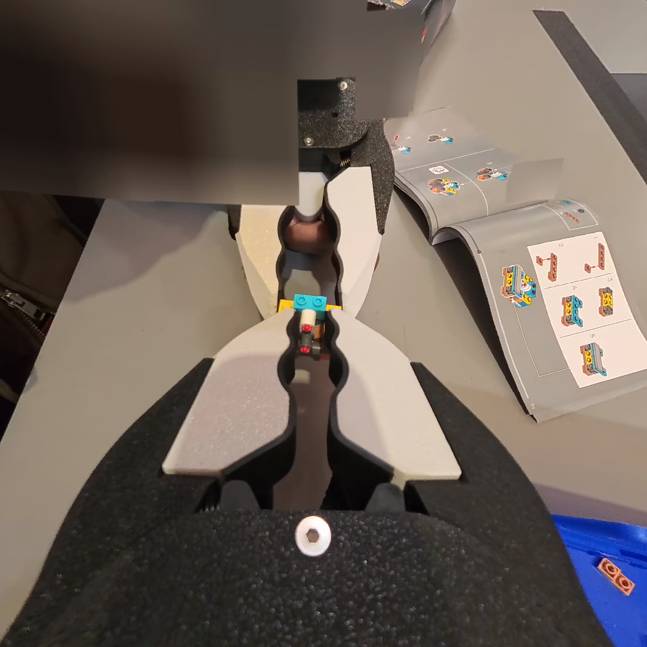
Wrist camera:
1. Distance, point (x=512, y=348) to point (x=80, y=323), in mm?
343 millimeters
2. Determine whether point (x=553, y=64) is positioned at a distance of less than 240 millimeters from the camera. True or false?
false
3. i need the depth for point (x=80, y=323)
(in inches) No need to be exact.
9 inches
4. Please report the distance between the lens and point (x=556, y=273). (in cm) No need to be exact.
24 centimeters
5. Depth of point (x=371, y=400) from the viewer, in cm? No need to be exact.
8 centimeters
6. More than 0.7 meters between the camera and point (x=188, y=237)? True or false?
false
